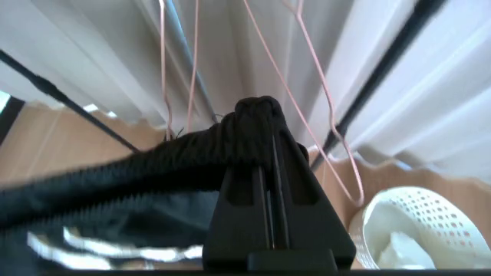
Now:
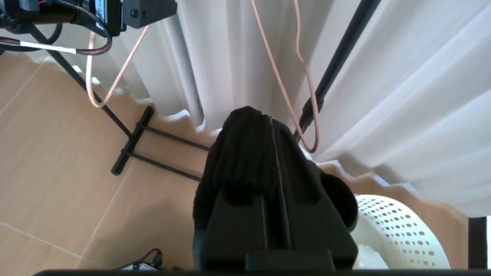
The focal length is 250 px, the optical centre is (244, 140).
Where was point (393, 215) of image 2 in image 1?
[423, 201]
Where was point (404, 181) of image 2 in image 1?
[427, 162]
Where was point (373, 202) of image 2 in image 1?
[400, 192]
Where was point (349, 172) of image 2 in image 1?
[370, 161]
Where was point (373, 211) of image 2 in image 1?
[401, 200]
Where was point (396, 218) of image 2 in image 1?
[425, 204]
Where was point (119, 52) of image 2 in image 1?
[133, 92]
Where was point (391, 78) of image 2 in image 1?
[401, 83]
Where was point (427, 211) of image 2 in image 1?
[455, 188]
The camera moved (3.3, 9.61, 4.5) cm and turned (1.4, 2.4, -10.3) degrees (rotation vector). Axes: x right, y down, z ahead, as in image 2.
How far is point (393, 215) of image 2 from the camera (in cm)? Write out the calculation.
Same point in image 1: (423, 201)
Lens distortion: small
Without the rotation = (423, 201) rotated by (-1.4, -2.4, 10.3) degrees = (395, 235)
Shift in y = 235 − 215 = 20 px
Pixels from centre = 235 − 140 = 95 px
Depth = (focal length × move down − pixels from centre × move ahead) ÷ shift = (250 × 9.61 − 95 × 4.5) ÷ 20 = (2402.5 − 427.5) ÷ 20 = 1975 ÷ 20 = 98.8 cm
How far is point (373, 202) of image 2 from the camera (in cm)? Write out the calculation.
Same point in image 1: (400, 192)
Lens distortion: small
Without the rotation = (400, 192) rotated by (-1.4, -2.4, 10.3) degrees = (375, 223)
Shift in y = 223 − 202 = 21 px
Pixels from centre = 223 − 140 = 83 px
Depth = (focal length × move down − pixels from centre × move ahead) ÷ shift = (250 × 9.61 − 83 × 4.5) ÷ 21 = (2402.5 − 373.5) ÷ 21 = 2029 ÷ 21 = 96.6 cm
